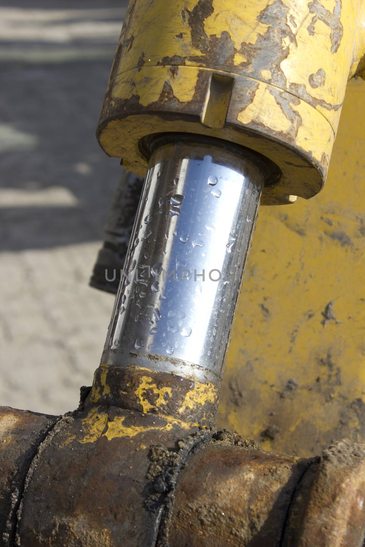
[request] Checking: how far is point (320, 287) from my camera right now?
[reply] 30.3 inches
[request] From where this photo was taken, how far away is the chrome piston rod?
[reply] 21.2 inches
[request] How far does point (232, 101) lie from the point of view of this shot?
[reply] 20.8 inches
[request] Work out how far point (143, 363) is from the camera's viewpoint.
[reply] 20.9 inches
